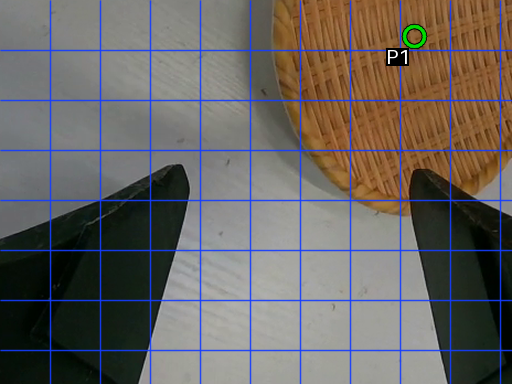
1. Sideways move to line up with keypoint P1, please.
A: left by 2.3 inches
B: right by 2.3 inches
B: right by 2.3 inches
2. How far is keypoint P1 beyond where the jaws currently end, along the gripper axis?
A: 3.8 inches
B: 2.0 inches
A: 3.8 inches
